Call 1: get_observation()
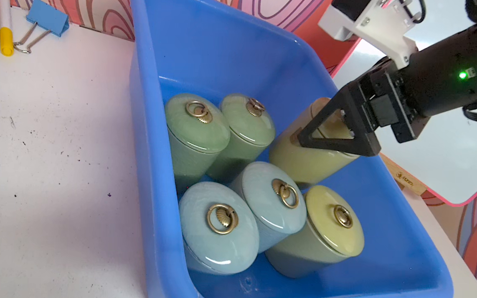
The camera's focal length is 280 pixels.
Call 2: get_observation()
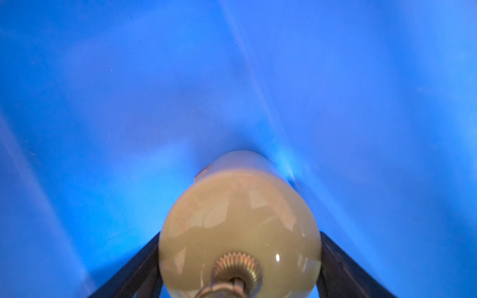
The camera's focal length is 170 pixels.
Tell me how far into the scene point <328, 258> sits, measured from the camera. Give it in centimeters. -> 7.7
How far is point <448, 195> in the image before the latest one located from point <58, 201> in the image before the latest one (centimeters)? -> 68.4
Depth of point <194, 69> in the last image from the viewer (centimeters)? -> 15.6
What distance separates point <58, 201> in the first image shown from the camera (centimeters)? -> 25.1
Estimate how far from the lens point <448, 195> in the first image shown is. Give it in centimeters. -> 62.8
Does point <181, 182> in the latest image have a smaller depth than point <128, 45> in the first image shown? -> yes
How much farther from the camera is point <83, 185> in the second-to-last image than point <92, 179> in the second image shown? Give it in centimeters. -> 10.8
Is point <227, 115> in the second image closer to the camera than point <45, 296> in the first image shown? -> yes
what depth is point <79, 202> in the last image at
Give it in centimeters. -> 17.0
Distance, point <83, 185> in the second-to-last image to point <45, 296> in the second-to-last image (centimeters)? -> 11.1
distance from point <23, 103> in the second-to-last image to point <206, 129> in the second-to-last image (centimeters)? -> 21.9
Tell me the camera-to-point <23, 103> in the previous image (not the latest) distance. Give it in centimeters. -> 29.0
